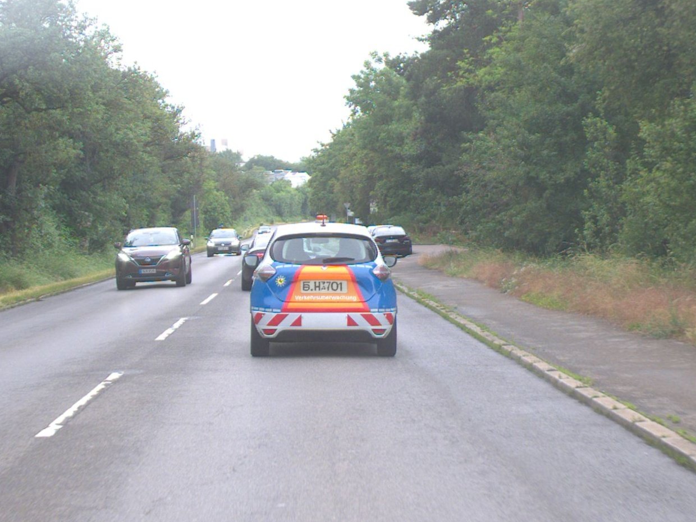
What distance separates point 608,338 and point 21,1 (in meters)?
35.3

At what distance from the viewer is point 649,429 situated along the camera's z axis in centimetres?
1407

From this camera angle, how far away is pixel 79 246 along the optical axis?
77614 millimetres

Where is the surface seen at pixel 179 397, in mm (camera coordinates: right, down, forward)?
(-1488, 1199, 17043)

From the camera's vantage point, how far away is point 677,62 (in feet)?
77.5

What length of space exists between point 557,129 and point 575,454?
32.6m

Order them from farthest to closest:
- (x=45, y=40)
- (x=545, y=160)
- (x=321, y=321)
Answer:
(x=45, y=40) > (x=545, y=160) > (x=321, y=321)

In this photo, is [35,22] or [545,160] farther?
[35,22]

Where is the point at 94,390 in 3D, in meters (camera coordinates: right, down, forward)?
(-2.36, 1.20, 17.87)

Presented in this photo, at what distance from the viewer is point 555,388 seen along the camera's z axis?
1805 cm

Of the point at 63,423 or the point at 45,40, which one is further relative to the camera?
the point at 45,40

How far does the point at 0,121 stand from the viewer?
60221 mm

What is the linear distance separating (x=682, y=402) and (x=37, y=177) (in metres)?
51.8

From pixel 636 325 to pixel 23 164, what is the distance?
4221cm

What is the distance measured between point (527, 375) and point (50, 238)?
47153 millimetres

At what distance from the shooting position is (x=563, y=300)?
32675 mm

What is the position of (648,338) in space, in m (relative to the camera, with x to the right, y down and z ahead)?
(3.61, 0.93, 23.14)

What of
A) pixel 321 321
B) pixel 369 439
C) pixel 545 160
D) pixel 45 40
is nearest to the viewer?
pixel 369 439

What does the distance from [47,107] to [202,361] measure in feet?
114

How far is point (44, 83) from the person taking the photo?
5100 cm

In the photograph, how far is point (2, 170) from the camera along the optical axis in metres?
65.3

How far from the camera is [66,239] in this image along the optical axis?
74.7 metres

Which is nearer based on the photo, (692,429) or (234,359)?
(692,429)
